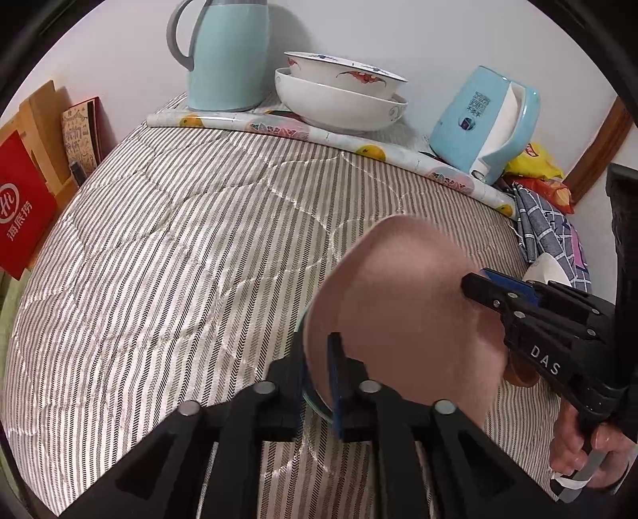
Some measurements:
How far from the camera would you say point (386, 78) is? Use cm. The camera is 21.1 centimetres from point (386, 78).
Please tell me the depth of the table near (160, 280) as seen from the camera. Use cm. 16.5 centimetres, roughly.
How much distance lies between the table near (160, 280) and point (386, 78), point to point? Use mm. Approximately 319 millimetres.
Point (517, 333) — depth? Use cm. Looks like 9.9 centimetres.
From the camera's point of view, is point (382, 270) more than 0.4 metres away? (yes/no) no
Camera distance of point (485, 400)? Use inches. 5.3 inches, roughly.
